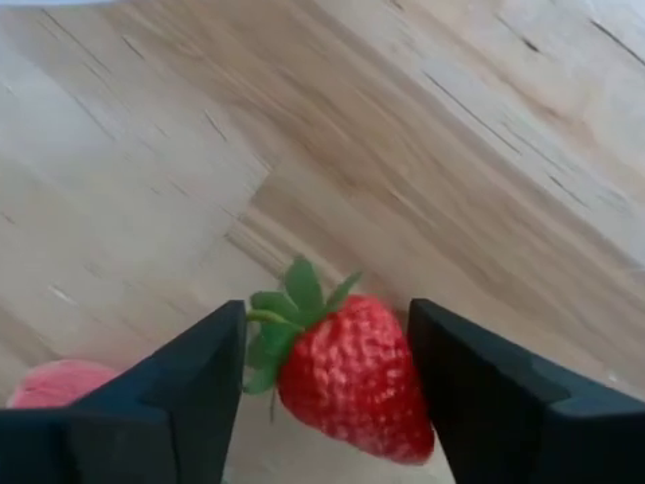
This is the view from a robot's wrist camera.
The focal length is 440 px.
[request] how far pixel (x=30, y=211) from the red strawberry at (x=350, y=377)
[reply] 9.2 cm
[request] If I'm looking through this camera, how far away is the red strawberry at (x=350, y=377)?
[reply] 9.1 cm
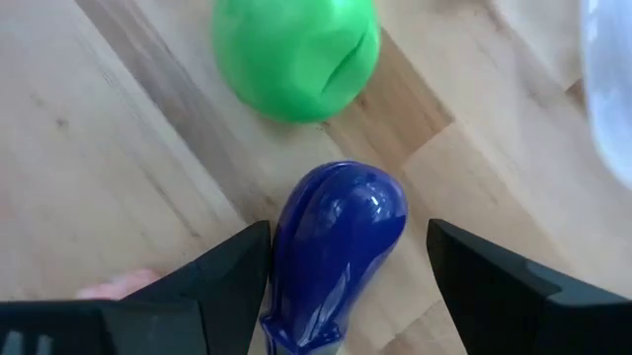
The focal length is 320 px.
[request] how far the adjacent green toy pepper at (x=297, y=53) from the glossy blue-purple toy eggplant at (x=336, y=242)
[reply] 5.1 cm
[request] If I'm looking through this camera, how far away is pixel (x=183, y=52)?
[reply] 12.1 cm
